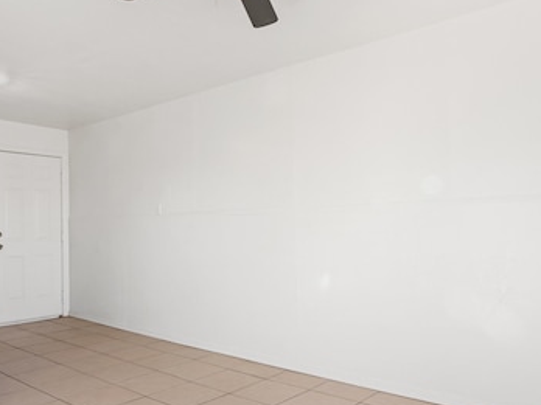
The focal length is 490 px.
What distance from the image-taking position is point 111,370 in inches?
160

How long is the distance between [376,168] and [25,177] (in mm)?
4552

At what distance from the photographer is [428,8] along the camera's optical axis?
10.4 ft

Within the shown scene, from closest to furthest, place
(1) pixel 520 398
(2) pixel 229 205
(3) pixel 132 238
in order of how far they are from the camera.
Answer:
(1) pixel 520 398 → (2) pixel 229 205 → (3) pixel 132 238

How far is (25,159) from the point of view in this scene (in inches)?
239

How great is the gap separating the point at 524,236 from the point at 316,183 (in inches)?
61.5

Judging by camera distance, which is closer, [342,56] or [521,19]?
[521,19]

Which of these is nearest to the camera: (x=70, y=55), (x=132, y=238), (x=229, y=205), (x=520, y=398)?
(x=520, y=398)

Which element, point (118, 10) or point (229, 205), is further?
point (229, 205)

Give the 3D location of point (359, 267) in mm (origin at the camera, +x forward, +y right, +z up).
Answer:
(3680, 670, -499)

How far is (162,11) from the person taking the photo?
3.15 meters

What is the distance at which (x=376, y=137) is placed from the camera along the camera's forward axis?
11.9ft

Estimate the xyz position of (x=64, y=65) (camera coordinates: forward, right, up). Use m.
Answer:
(4.09, -1.71, 1.12)

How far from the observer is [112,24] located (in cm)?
331

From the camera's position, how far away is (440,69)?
3371 millimetres

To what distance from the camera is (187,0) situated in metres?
3.01

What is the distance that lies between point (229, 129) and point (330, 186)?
49.7 inches

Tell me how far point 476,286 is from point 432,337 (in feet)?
1.53

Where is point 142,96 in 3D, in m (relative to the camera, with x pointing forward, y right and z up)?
(5.05, -1.32, 1.07)

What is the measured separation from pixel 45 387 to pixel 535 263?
140 inches

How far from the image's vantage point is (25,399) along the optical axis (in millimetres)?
3379

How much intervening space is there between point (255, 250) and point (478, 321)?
195cm

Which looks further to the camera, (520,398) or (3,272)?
(3,272)
